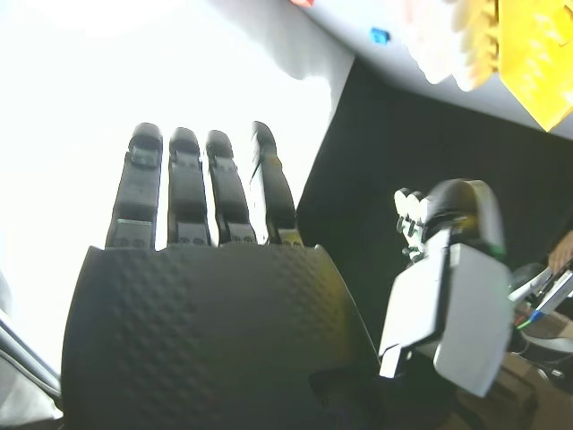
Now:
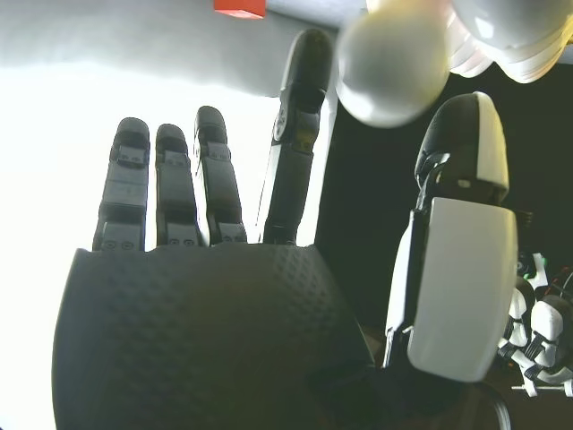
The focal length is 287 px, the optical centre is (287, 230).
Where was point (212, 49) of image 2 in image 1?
[259, 22]
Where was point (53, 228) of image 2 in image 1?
[94, 107]
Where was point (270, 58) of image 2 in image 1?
[298, 48]
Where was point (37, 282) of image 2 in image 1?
[62, 147]
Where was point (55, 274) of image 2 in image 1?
[79, 147]
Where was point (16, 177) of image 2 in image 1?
[82, 53]
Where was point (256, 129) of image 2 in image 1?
[273, 97]
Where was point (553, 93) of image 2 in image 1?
[498, 141]
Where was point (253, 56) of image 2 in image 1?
[287, 41]
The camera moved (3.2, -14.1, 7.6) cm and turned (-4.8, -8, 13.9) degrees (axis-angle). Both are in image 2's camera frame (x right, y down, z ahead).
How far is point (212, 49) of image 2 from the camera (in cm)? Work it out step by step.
Same point in image 1: (259, 22)
Lens distortion: too large to triangulate
Depth ≈ 40.1 cm
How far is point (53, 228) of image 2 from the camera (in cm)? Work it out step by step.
Same point in image 1: (94, 107)
Lens distortion: too large to triangulate
Depth ≈ 33.6 cm
